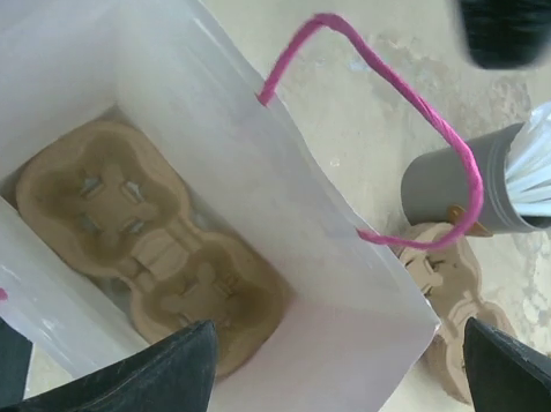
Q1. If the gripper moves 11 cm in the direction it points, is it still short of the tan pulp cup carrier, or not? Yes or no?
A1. Yes.

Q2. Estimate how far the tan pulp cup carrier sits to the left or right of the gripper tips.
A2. Left by 15.5 cm.

